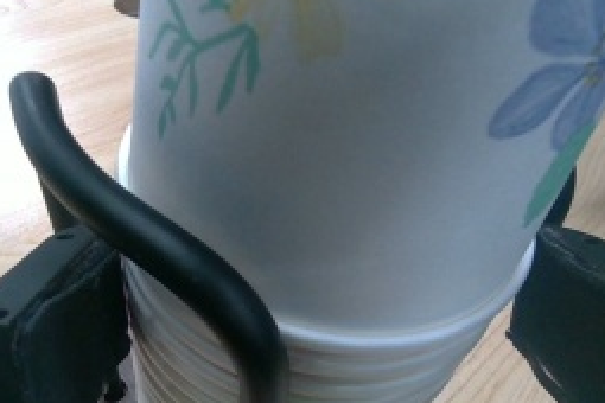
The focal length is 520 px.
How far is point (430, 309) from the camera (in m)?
0.06
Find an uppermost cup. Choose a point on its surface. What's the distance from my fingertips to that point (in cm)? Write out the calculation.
Where the fingertips would meet: at (333, 292), depth ≈ 11.4 cm
Uppermost cup: at (371, 105), depth ≈ 4.5 cm
Ahead = object depth - fingertip depth = 4.5 - 11.4 = -6.9 cm
Right of the fingertips ≈ -0.2 cm
Down from the fingertips ≈ -2.1 cm
Distance = sqrt(ahead^2 + right^2 + down^2) = sqrt((-6.9)^2 + (-0.2)^2 + (-2.1)^2) = 7.2 cm
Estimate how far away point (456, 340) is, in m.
0.07
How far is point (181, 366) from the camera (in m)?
0.08
